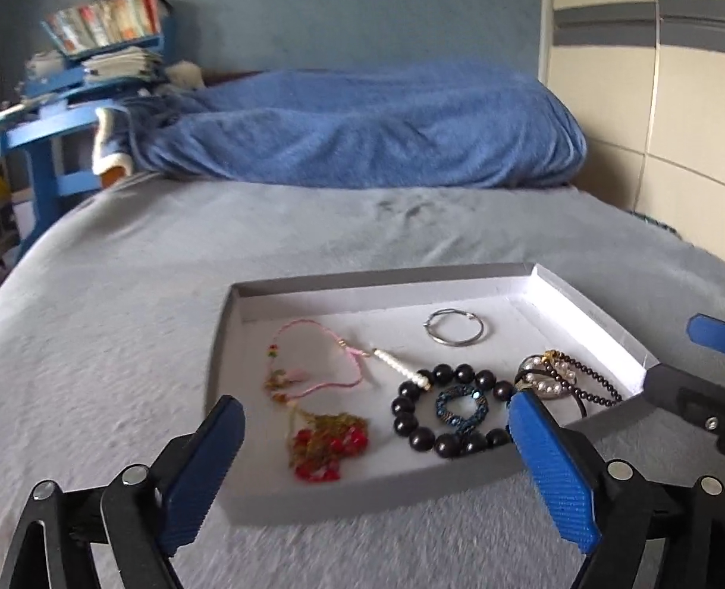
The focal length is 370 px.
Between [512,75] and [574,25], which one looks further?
[574,25]

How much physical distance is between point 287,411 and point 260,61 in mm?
1673

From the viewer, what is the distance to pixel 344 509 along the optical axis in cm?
14.8

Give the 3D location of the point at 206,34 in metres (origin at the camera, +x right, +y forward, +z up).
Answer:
(-0.721, 1.243, 1.178)

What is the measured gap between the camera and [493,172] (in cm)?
88.0

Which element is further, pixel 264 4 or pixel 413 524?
pixel 264 4

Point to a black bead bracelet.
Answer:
(441, 445)

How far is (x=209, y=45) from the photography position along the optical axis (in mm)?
1274

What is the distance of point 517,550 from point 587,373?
0.536 feet

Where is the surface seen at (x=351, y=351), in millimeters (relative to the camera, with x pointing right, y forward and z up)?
(-8, 263, -41)

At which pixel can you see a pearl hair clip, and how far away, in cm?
[399, 366], 24.5 cm

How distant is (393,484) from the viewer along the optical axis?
0.142 metres

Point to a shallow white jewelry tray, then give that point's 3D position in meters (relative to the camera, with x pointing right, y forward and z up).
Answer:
(379,282), at (0.014, 0.312, 0.010)

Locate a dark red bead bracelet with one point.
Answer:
(593, 379)

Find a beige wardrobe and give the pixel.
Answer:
(694,85)

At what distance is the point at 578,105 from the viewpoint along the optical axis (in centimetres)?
144.6

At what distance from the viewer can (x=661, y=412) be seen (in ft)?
0.656

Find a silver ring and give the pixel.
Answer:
[456, 327]

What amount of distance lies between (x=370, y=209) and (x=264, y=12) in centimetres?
138.6

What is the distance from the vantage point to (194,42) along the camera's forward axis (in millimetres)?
1248

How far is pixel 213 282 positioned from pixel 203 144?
61.8 cm

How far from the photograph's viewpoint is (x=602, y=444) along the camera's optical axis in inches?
7.21

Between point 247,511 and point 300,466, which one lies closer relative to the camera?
point 247,511
